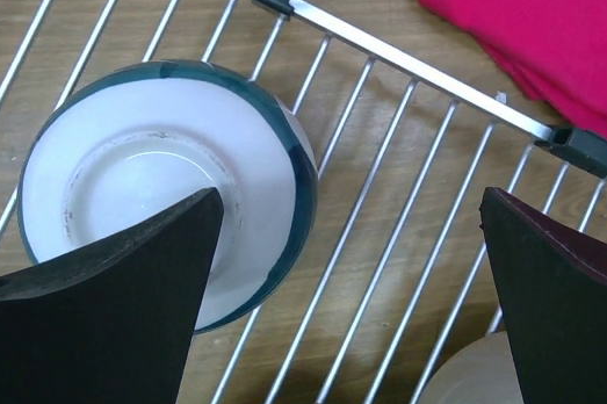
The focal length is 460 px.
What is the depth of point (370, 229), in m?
0.271
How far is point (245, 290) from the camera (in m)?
0.163
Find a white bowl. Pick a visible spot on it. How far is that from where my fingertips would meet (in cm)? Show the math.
Where the fingertips would meet: pixel (348, 199), depth ≈ 14.9 cm
White bowl: pixel (157, 131), depth ≈ 14.9 cm
Ahead = object depth − fingertip depth = 14.9 − 14.9 = 0.0 cm
Right of the fingertips ≈ -6.3 cm
Down from the fingertips ≈ -2.2 cm
Straight-line distance = √(ahead² + right² + down²) = √(0.0² + (-6.3)² + (-2.2)²) = 6.7 cm
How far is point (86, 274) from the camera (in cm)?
8.3
